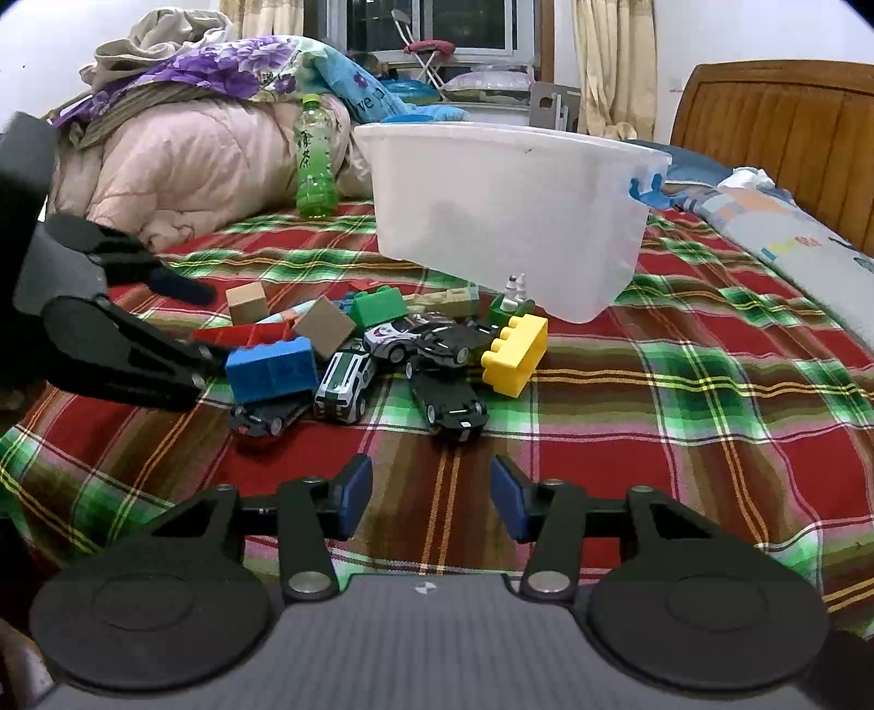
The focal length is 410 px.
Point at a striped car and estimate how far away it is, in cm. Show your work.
Position in the image: (343, 382)
Endpoints: (323, 376), (367, 388)
Size in the image = sqrt((367 - 323)^2 + (388 - 376)^2) = 46 px
Actual size ≈ 2.6 cm
Depth = focal length * actual size / size in the image = 410 * 2.6 / 46 = 23.2 cm
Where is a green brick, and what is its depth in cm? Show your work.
Position in the image: (377, 308)
Endpoints: (350, 316), (402, 297)
Size in the image = sqrt((402 - 350)^2 + (316 - 297)^2) = 55 px
Actual size ≈ 3.5 cm
Depth = focal length * actual size / size in the image = 410 * 3.5 / 55 = 26.1 cm
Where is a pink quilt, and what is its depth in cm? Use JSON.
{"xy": [181, 163], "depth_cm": 46.3}
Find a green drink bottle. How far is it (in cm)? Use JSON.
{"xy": [314, 159], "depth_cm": 53.2}
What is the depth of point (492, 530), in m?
0.16
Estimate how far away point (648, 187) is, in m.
0.26
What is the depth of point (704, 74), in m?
1.01
